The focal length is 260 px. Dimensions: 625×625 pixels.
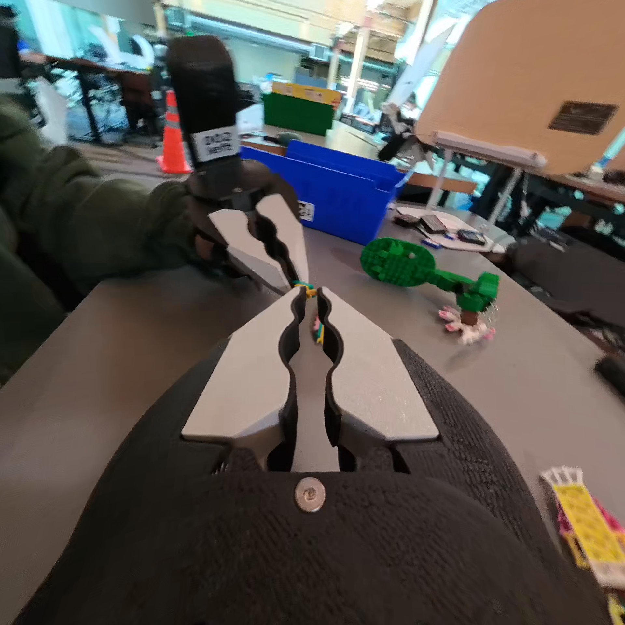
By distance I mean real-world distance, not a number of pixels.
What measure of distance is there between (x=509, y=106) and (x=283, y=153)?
17.97 inches

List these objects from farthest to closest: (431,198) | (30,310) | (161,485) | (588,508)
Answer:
(431,198)
(30,310)
(588,508)
(161,485)

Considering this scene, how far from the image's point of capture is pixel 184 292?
281 mm

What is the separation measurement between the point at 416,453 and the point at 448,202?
3758 mm

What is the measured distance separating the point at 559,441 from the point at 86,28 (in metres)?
6.959

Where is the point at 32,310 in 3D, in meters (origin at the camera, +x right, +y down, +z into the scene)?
(-0.232, -0.001, 0.218)

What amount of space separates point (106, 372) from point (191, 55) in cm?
22.1

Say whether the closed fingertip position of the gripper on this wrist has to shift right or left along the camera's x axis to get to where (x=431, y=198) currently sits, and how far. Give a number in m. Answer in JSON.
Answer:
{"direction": "right", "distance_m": 0.289}

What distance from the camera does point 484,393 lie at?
238mm

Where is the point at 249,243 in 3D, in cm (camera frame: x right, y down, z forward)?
(-4.7, -5.1, 19.4)

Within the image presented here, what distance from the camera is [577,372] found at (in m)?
0.280

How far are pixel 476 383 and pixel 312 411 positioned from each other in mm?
161

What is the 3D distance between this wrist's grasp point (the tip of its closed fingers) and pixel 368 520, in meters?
0.118

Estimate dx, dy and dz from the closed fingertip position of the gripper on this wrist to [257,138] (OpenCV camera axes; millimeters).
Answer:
(-141, -430, 516)

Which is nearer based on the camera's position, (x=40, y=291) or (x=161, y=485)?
(x=161, y=485)

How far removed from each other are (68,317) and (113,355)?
6.7 centimetres

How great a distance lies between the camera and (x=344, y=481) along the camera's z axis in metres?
0.052

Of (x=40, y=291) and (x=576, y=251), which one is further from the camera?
(x=576, y=251)

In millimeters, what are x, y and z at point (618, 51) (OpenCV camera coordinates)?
(437, -373, 375)

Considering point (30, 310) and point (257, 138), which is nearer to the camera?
point (30, 310)

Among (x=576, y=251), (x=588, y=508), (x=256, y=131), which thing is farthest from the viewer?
(x=256, y=131)

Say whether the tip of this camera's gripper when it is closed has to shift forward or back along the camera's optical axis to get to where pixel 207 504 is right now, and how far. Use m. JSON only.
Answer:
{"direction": "back", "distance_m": 0.104}

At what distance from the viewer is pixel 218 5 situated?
4495 millimetres

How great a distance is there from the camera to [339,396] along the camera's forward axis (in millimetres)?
74

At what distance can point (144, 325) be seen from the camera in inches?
9.33

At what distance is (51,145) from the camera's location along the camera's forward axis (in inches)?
11.65

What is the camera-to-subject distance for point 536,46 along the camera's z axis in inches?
17.17
